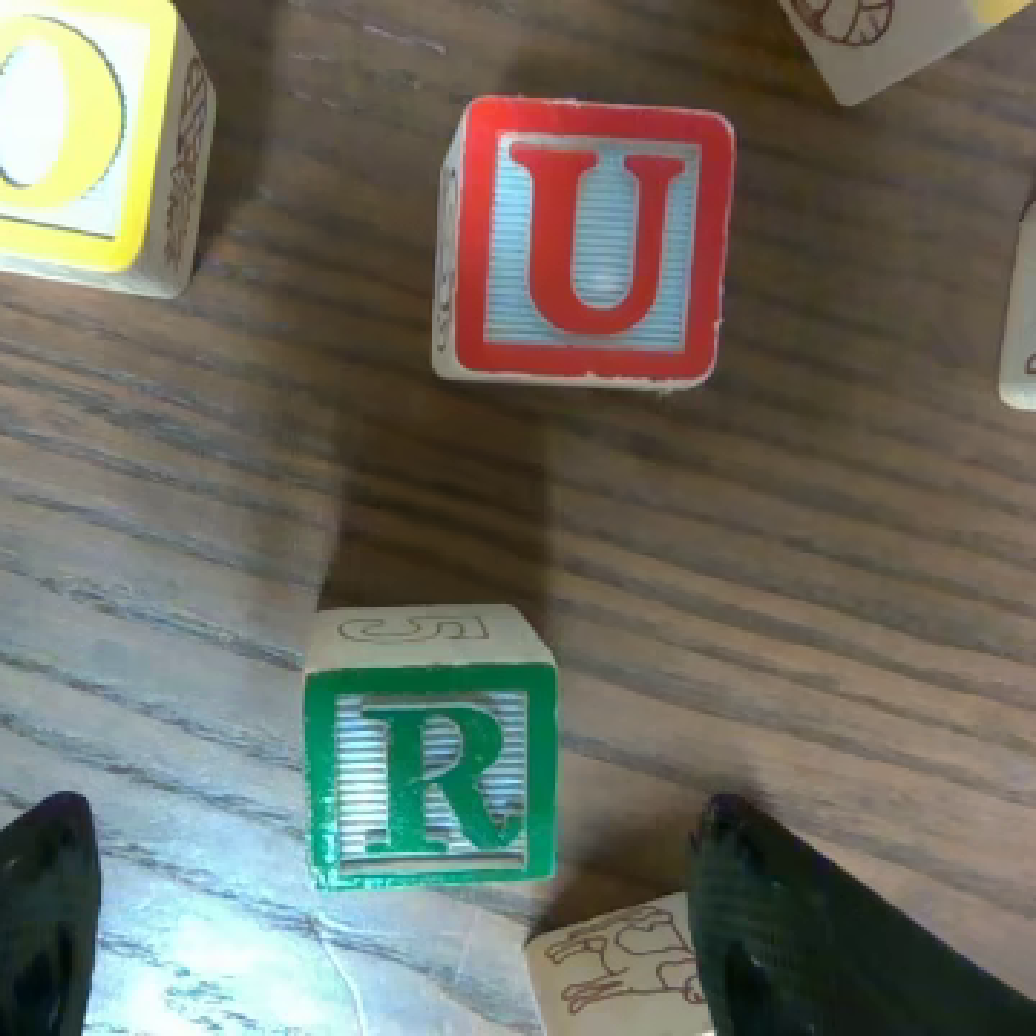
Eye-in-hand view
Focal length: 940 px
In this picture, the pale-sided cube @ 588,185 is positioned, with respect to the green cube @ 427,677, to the right.
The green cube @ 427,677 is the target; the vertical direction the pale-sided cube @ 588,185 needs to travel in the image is down.
